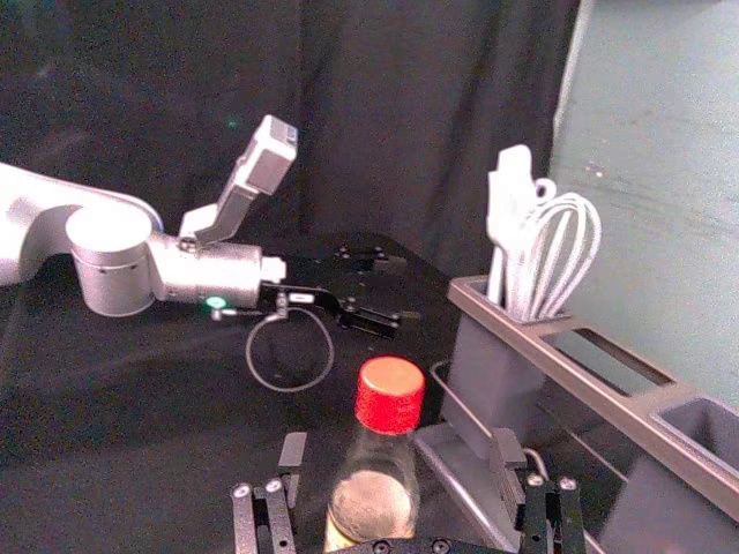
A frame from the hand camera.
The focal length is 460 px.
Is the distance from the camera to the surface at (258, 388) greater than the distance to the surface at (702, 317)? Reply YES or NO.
NO
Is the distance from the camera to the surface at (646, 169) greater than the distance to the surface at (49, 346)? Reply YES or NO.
YES
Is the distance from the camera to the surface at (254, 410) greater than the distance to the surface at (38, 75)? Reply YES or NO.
NO
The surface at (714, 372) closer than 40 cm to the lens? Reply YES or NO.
NO
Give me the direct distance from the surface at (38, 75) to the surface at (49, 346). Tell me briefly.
Around 40.8 cm.
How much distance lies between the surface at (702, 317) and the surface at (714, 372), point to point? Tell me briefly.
Best guess: 8.5 cm.
